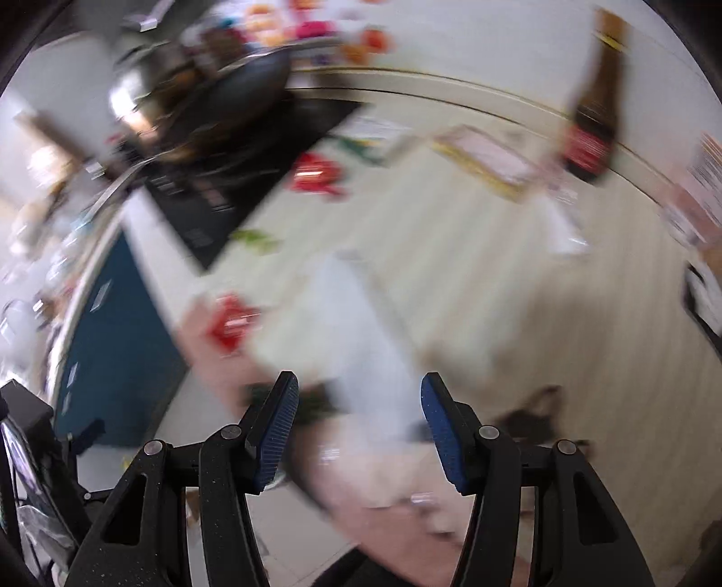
Q1. Report the depth difference of the point at (x=488, y=100) with respect to the white paper strip at (x=361, y=339).
Options: 6.4 cm | 3.7 cm
A1. 6.4 cm

Q2. Report the depth difference of the framed card at (x=488, y=158) with respect to the point at (x=374, y=424).
Options: 9.3 cm | 5.7 cm | 15.0 cm
A2. 5.7 cm

Q3. Report the depth difference of the point at (x=291, y=263) with respect to the point at (x=302, y=453).
Options: 13.0 cm | 7.4 cm
A3. 7.4 cm

Q4. Report the depth difference of the point at (x=477, y=165) with respect to the point at (x=493, y=388).
Options: 25.8 cm | 3.9 cm | 13.7 cm | 7.3 cm
A4. 7.3 cm

Q5. Report the depth difference of the red wrapper at (x=233, y=323) with respect to the point at (x=480, y=255).
Options: 5.8 cm | 3.5 cm | 9.6 cm
A5. 5.8 cm

